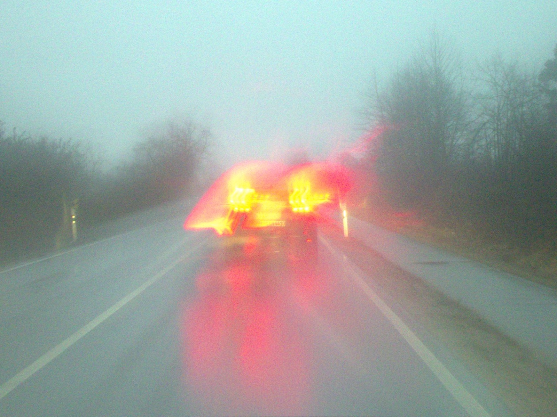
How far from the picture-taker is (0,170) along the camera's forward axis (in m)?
49.8

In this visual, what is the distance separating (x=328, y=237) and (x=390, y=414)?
13.3m

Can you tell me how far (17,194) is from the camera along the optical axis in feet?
149

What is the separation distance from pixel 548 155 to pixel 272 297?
123ft

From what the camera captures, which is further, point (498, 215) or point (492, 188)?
point (492, 188)

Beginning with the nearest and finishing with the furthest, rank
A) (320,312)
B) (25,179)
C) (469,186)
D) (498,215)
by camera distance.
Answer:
(320,312), (498,215), (469,186), (25,179)

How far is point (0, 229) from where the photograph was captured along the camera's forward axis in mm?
39169

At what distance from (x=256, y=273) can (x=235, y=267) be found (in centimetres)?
40

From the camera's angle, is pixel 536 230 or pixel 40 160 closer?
pixel 536 230

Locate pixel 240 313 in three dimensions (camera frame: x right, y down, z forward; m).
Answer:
(-0.68, 1.87, 21.45)

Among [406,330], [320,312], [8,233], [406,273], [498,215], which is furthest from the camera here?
[8,233]

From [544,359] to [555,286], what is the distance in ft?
31.3

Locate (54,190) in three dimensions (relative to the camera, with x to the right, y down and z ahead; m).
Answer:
(-9.39, -0.75, 50.03)

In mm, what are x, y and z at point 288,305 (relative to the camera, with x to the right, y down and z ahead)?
(186, 1734, 21511)

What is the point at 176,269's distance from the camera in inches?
861

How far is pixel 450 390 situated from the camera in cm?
940

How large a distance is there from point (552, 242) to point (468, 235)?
40.7 feet

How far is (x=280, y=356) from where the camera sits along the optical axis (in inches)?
844

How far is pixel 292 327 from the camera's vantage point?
21.4m

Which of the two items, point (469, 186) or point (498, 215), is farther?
point (469, 186)

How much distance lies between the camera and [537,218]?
1100 inches

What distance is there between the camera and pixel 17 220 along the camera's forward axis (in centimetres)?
4221

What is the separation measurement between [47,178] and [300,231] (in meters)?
30.6
